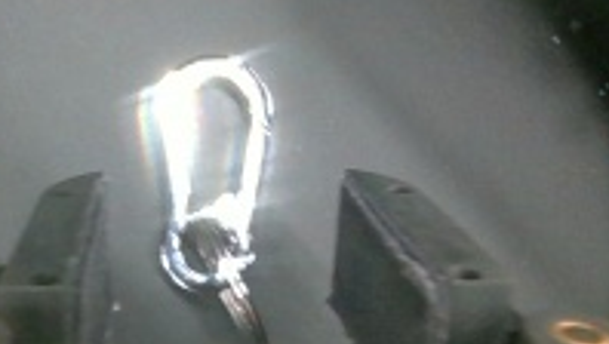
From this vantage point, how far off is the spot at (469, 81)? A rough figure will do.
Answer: 6 inches.
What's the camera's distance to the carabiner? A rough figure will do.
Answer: 6 inches.
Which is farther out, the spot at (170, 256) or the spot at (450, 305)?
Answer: The spot at (170, 256).
